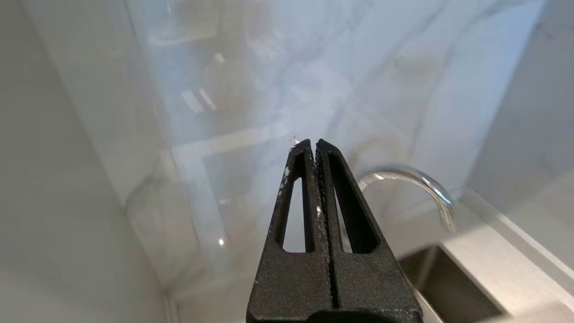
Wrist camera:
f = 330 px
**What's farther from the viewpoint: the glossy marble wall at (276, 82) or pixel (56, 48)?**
The glossy marble wall at (276, 82).

